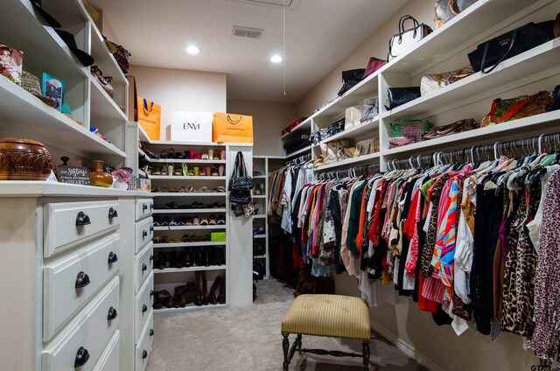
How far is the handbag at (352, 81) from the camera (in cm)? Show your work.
Edge pixels: (337, 92), (364, 72)
Physical span ≈ 29.2 cm
Span in pixels = √((364 - 337)² + (92 - 72)²) = 34 px
Focal length ≈ 300 px
Depth = focal length × physical span / span in pixels = 300 × 29.2 / 34 = 257.6 cm
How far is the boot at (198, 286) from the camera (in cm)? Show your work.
Edge pixels: (198, 270), (198, 305)
Physical span ≈ 38.3 cm
Span in pixels = 305 - 270 = 35 px
Depth = focal length × physical span / span in pixels = 300 × 38.3 / 35 = 328.3 cm
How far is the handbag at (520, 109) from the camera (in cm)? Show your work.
Edge pixels: (484, 116), (551, 100)
Physical span ≈ 30.7 cm
Span in pixels = √((551 - 484)² + (116 - 100)²) = 69 px
Depth = focal length × physical span / span in pixels = 300 × 30.7 / 69 = 133.5 cm
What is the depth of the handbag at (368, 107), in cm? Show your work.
Edge pixels: (377, 96), (361, 122)
Physical span ≈ 23.6 cm
Span in pixels = √((377 - 361)² + (122 - 96)²) = 31 px
Depth = focal length × physical span / span in pixels = 300 × 23.6 / 31 = 228.4 cm
